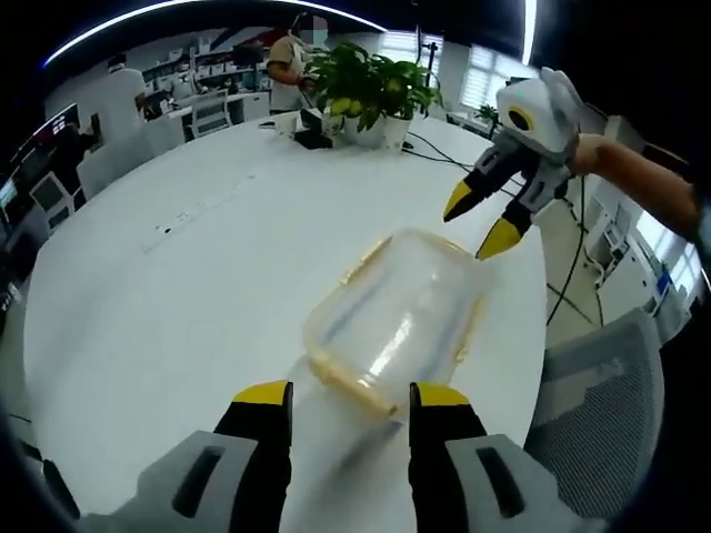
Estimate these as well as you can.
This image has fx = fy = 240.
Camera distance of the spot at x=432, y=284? 28.8 cm
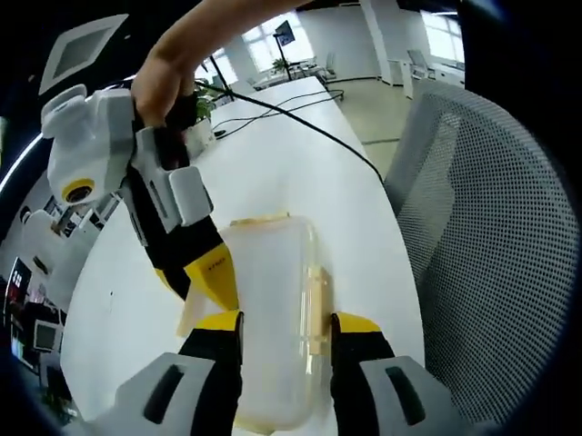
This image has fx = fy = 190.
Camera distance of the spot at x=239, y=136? 59.8 cm
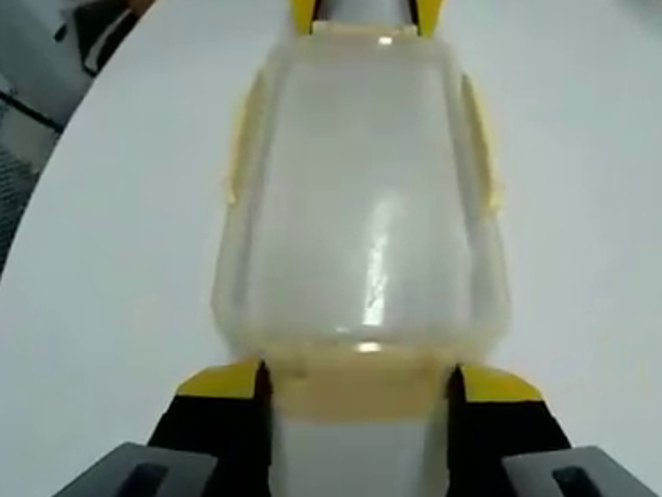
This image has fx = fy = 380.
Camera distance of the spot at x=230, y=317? 13.7 cm
